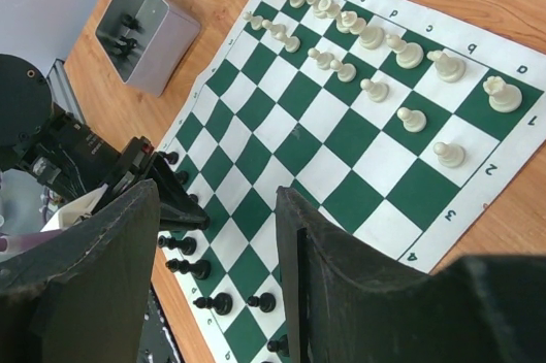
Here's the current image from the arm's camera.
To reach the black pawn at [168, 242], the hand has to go left.
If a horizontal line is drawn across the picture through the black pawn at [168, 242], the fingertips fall above it.
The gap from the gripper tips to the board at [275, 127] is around 27.0 centimetres.
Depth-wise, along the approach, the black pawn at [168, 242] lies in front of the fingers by 11.6 centimetres.
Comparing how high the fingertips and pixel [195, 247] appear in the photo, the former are higher.
